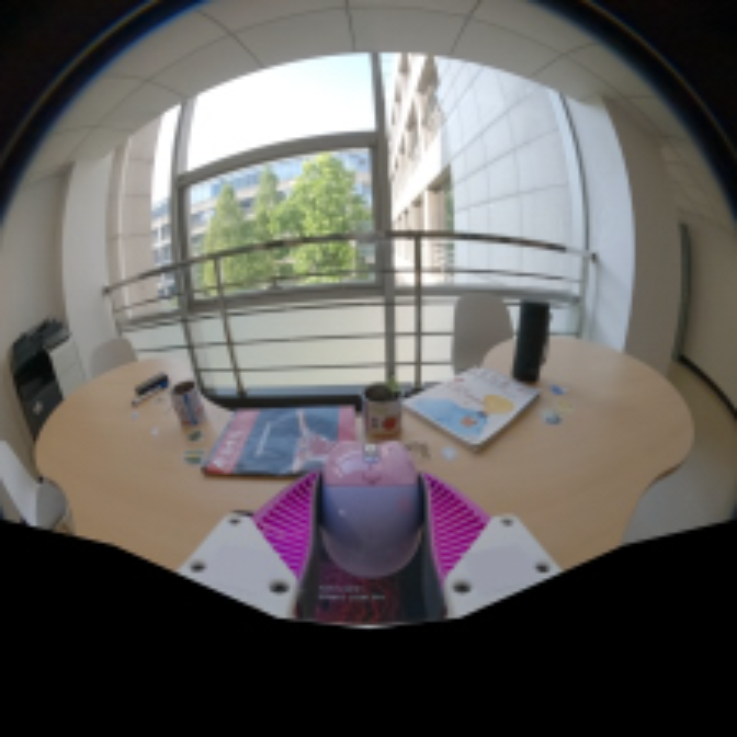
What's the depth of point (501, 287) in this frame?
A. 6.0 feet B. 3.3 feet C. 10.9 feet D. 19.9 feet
A
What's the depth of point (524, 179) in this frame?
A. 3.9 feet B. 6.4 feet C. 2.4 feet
B
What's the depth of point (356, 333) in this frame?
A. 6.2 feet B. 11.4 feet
A
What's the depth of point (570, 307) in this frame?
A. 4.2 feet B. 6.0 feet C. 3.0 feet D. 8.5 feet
B
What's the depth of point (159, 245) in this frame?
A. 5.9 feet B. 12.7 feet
A
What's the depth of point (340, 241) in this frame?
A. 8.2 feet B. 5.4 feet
B
